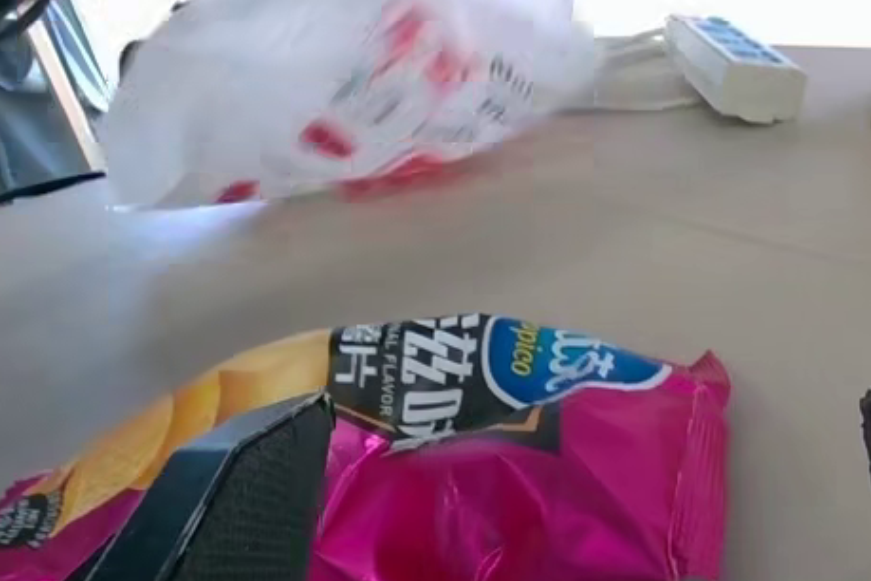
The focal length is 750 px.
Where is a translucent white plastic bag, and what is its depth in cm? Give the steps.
Pixel: (378, 46)
Endpoints: (127, 76), (572, 12)
Size in pixels = sqrt((572 - 127)^2 + (76 - 12)^2) = 450 px
True size: about 24.0 cm
Distance from the camera = focal length * true size / size in pixels = 750 * 24.0 / 450 = 40.0 cm
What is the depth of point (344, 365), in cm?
20.6
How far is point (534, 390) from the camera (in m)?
0.192
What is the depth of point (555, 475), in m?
0.154
